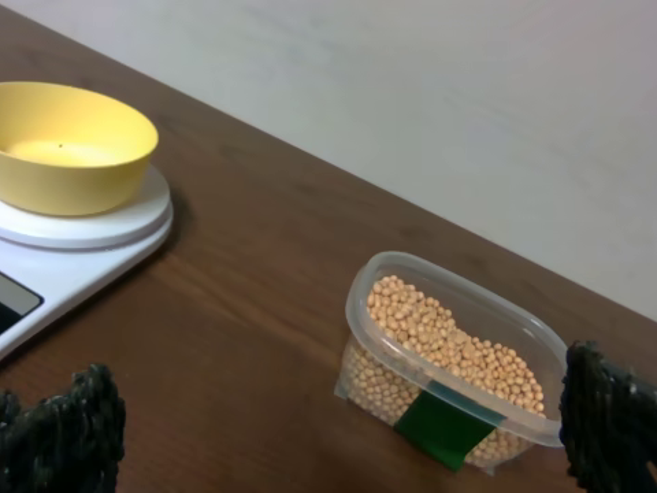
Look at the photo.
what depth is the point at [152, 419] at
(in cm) 24.4 centimetres
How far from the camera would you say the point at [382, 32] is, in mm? 525 millimetres
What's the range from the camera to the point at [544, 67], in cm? 49.3 centimetres
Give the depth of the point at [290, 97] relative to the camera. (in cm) 59.5 centimetres
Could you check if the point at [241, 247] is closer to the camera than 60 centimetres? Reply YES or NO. YES
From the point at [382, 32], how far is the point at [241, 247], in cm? 31.9 centimetres
